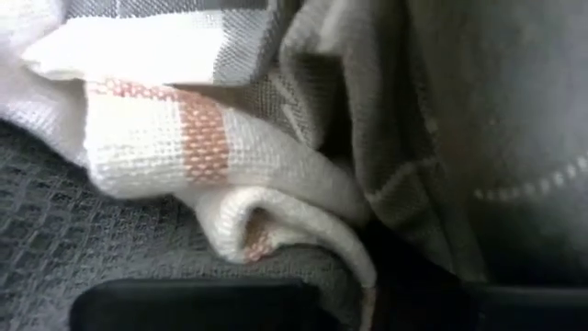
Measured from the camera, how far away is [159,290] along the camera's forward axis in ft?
0.117

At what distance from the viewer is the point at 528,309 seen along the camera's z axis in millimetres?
35

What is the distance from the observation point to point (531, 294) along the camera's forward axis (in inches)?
1.41

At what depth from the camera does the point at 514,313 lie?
3.5 centimetres

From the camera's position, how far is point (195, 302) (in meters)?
0.036
